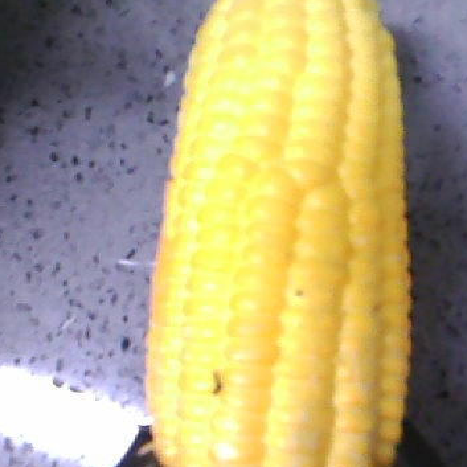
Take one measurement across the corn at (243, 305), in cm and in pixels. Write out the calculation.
Physical size ≈ 4.4 cm
Endpoints: (152, 305), (409, 305)
Size in pixels = 409 - 152 = 257 px
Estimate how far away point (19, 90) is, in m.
0.16
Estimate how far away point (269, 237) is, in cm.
10.1
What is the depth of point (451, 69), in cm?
14.7
